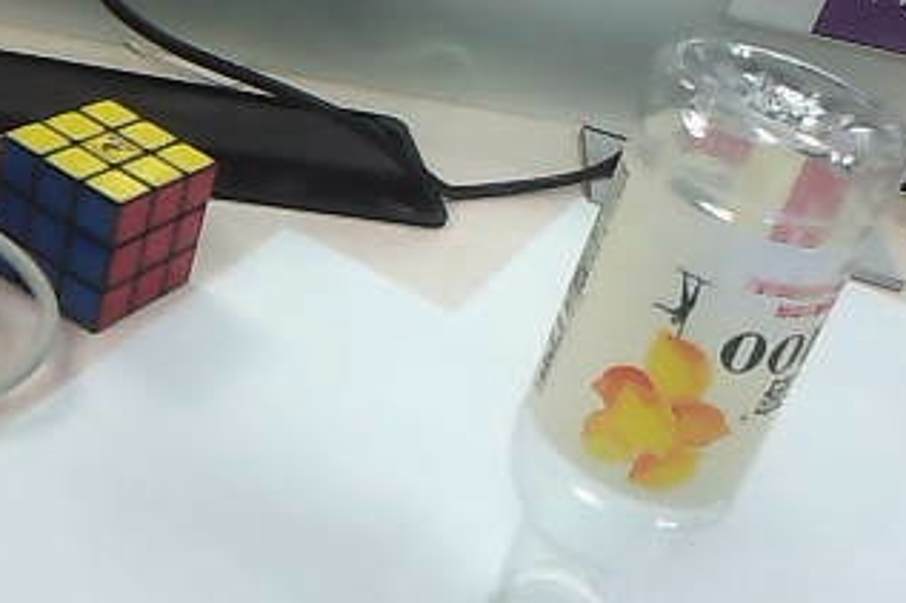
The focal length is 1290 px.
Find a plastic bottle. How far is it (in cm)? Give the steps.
Position in the image: (761, 167)
Edges: (554, 327), (764, 432)
Size in the image = √((764 − 554)² + (432 − 327)²) = 235 px
Actual size ≈ 5.9 cm
Distance = focal length × actual size ÷ size in the image = 1290 × 5.9 ÷ 235 = 32.4 cm
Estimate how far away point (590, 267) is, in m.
0.334
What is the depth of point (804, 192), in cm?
30.0
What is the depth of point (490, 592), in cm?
42.2
